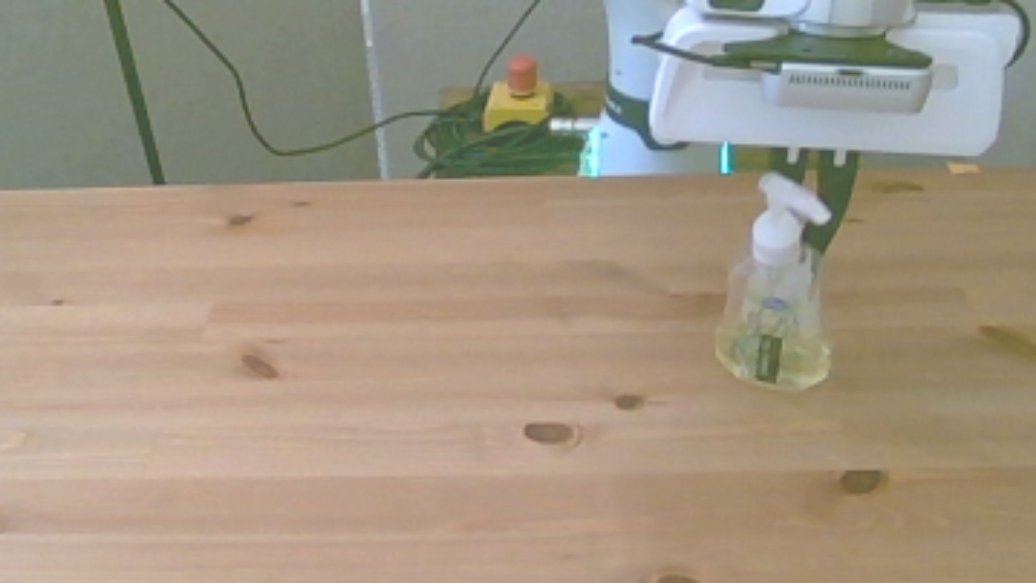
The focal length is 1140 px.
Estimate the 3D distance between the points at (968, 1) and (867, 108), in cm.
7.7
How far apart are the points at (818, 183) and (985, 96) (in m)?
0.102
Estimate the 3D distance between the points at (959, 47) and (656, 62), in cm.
16.4
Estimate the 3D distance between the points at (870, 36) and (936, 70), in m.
0.046
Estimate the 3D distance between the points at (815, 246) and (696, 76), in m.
0.133
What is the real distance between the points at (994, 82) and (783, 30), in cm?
12.0
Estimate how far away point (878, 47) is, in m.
0.631
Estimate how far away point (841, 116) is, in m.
0.652
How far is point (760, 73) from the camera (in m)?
0.649
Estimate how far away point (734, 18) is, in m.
0.621
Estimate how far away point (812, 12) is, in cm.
60.6
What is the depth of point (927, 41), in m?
0.628
